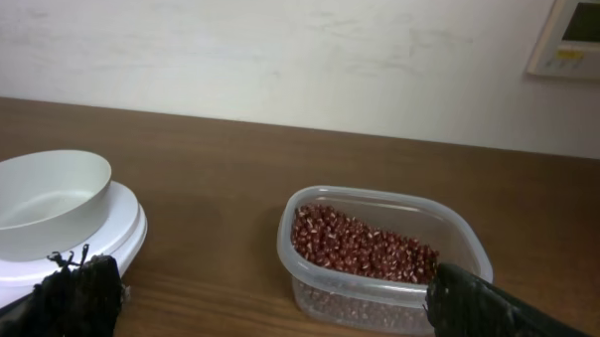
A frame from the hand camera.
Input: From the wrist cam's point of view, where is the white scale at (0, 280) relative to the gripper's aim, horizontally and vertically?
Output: Left 21.8 cm and down 12.0 cm
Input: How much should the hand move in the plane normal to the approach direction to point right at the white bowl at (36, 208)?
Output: Left 24.1 cm and down 10.5 cm
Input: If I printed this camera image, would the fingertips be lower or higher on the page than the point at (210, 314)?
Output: Higher
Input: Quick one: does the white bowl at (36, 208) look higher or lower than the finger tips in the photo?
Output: Higher
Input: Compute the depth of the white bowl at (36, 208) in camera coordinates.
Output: 31.5 cm
